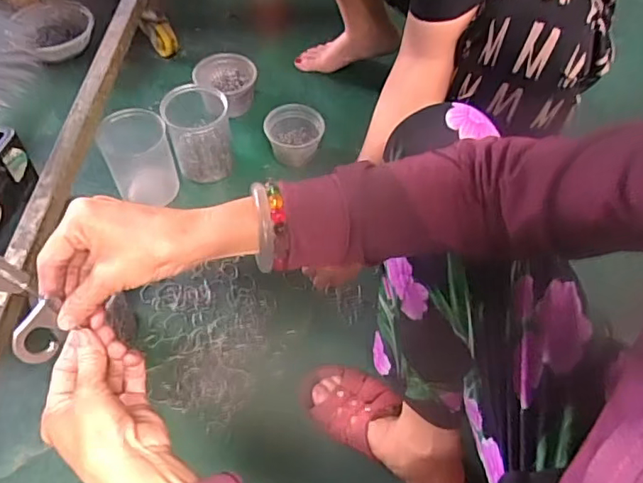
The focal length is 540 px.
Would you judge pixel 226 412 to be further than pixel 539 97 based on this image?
Yes

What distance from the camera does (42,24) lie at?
1.175m

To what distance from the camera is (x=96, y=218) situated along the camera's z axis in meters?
0.350

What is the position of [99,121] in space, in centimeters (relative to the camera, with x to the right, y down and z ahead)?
(-33.8, -18.3, 82.0)

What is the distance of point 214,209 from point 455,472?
17.06 inches

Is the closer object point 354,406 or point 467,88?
point 467,88

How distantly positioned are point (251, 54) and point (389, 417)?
916mm

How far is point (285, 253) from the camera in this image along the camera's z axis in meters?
0.376

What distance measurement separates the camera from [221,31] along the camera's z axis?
1232 millimetres

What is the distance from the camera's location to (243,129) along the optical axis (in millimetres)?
1055

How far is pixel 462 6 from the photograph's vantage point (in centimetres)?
55.4

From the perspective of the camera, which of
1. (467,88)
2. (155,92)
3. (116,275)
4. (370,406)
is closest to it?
(116,275)

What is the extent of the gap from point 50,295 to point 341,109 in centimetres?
77.8

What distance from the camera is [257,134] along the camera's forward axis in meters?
1.063

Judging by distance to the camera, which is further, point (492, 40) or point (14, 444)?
point (14, 444)

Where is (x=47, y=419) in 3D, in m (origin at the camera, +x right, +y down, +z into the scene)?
(-0.188, 0.122, 0.371)

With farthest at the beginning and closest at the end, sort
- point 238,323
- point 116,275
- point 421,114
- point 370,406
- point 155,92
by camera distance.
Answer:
1. point 155,92
2. point 238,323
3. point 370,406
4. point 421,114
5. point 116,275

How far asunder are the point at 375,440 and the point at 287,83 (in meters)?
0.732

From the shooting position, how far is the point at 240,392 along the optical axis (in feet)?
2.418

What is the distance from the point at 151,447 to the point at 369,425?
1.139ft

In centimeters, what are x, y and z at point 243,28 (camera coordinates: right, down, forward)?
(-18.3, -49.5, 125.6)

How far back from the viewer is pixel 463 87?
57.9cm

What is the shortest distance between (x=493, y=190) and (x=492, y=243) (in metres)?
0.042
